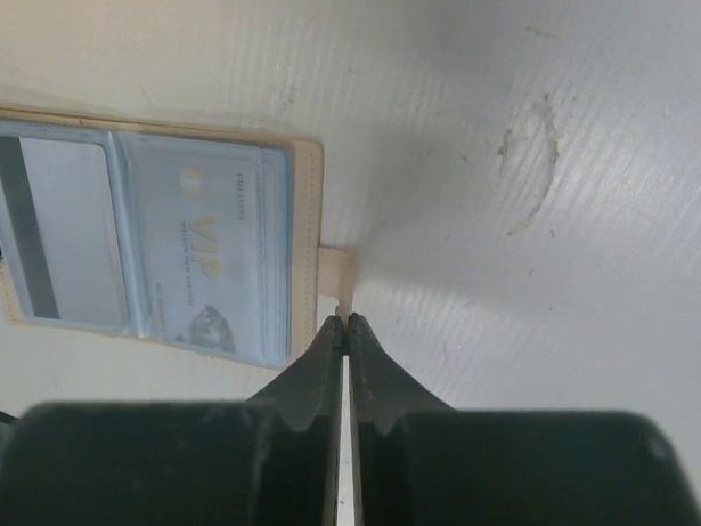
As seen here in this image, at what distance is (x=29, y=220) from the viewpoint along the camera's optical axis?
201 millimetres

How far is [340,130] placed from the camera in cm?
16.3

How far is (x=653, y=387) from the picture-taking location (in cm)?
17.0

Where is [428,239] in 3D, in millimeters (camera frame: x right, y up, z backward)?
(30, 9, -170)

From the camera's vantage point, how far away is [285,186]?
0.17 m

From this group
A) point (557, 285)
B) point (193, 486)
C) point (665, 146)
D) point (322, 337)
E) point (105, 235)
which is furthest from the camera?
point (105, 235)

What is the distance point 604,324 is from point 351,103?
0.12 m

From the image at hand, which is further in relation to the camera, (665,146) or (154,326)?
(154,326)

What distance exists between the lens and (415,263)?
175 millimetres

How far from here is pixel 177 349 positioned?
0.713 feet

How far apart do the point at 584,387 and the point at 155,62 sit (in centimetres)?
21.0

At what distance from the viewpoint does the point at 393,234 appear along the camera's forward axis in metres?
0.17

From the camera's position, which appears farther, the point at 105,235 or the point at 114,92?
the point at 105,235

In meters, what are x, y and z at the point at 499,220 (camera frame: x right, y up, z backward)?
(0.054, 0.015, -0.161)

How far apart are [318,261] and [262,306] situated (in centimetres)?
3.5

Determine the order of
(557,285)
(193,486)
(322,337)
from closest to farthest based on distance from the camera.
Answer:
(193,486)
(322,337)
(557,285)

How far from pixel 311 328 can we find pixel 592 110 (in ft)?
0.44

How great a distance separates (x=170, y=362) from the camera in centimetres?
22.1

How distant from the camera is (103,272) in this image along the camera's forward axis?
0.689 ft

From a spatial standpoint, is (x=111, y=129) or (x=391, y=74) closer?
(x=391, y=74)

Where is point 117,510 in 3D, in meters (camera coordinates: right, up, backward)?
(-0.015, -0.016, -0.029)

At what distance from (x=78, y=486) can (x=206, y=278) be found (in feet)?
0.57

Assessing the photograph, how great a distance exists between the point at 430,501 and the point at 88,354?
252mm
